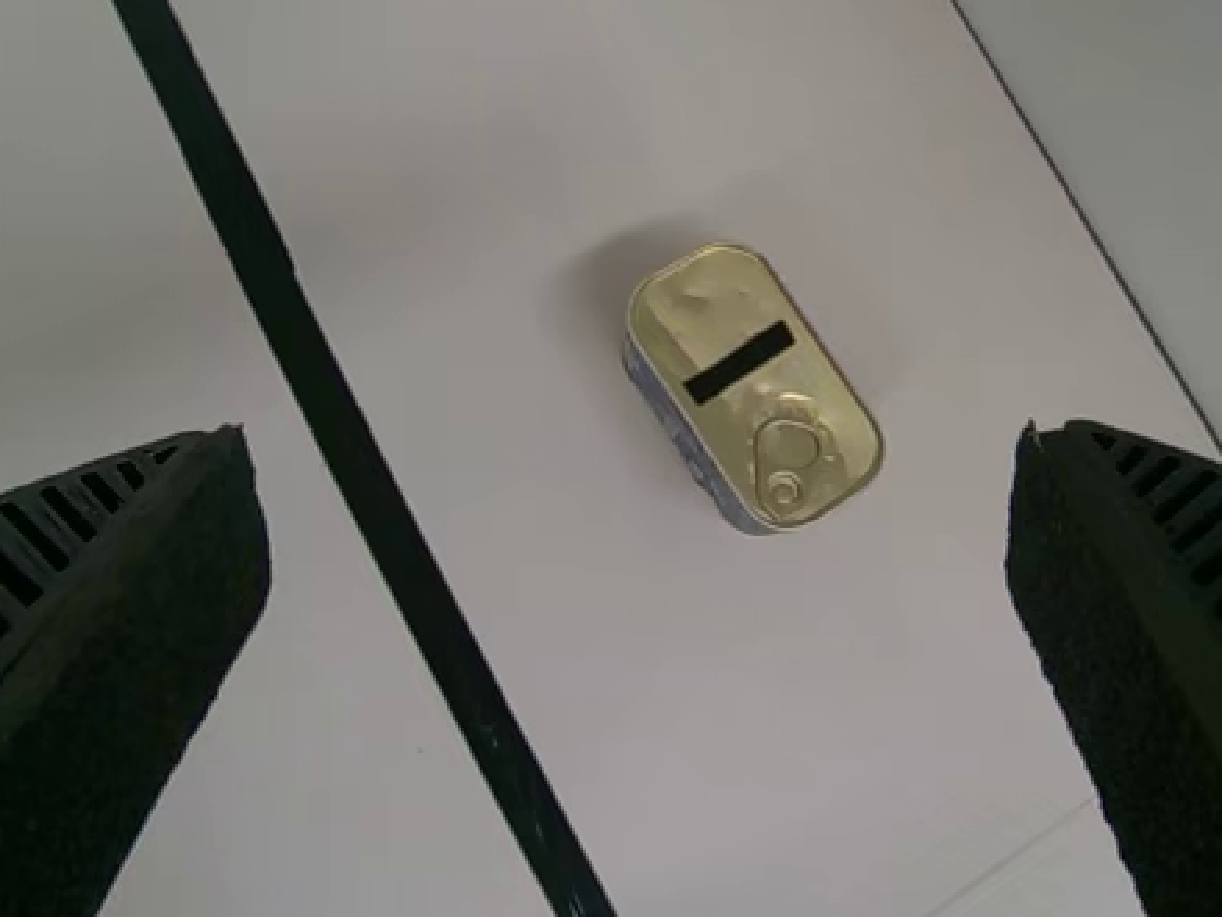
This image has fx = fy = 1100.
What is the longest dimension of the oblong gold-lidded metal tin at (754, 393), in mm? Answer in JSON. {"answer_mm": 100}
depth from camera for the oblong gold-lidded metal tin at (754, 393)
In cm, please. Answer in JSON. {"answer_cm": 37.5}
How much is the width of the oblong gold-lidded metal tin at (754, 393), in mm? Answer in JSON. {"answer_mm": 62}
